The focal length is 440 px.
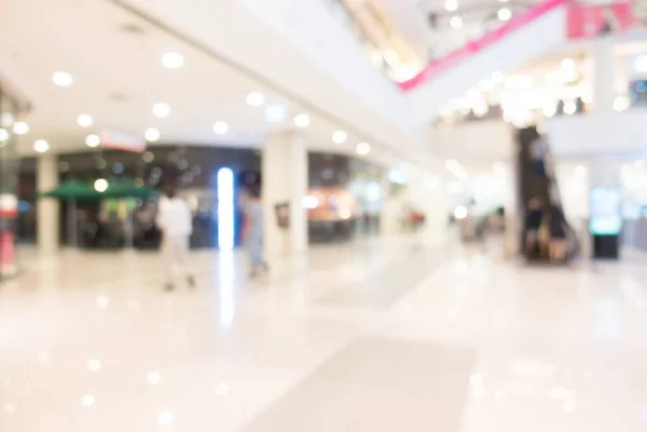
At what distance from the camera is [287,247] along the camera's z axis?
12695 mm

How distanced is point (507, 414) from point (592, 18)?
13720mm

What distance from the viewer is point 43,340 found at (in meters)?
4.22

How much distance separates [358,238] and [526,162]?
9639 mm

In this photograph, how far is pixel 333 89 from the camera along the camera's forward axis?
7203 millimetres

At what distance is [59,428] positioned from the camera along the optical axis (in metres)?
2.53

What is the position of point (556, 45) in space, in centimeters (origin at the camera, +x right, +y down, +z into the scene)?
(727, -529, 1375)

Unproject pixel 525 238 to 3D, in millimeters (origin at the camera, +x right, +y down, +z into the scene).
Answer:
(4595, 502, 10039)

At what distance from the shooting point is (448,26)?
58.1 feet

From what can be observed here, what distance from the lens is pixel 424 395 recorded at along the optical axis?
9.72ft

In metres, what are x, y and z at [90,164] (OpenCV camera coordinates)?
(-8.19, -1.80, 15.49)

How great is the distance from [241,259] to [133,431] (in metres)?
9.14

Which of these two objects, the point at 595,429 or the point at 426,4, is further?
the point at 426,4

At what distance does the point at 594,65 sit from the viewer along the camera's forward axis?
13773 mm

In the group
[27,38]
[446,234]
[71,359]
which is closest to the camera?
[71,359]

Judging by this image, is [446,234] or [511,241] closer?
[511,241]

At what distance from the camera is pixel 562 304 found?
5.74m

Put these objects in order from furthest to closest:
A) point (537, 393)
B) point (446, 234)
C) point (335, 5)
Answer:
1. point (446, 234)
2. point (335, 5)
3. point (537, 393)

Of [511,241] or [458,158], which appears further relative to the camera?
[458,158]

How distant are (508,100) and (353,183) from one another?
883 cm

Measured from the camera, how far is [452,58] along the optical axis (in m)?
11.6

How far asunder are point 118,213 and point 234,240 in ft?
13.3

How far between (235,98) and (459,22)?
12432 mm
